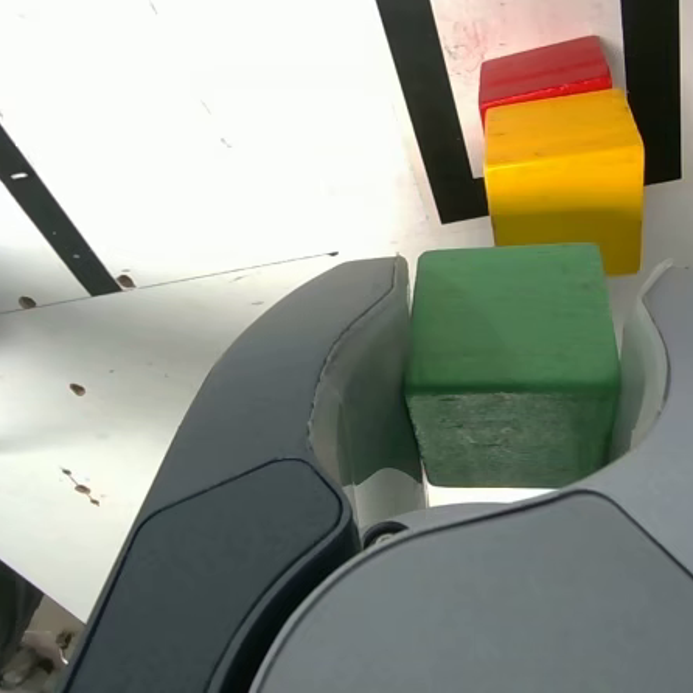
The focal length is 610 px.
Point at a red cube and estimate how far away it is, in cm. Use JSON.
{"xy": [571, 67], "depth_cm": 18.8}
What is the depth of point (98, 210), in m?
0.278
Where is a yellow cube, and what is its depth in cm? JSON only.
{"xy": [563, 156], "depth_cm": 15.1}
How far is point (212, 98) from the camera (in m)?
0.237
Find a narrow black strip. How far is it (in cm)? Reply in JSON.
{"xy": [28, 188], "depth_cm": 27.5}
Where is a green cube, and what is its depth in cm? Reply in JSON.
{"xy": [553, 393], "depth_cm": 10.4}
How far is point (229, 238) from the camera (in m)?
0.280
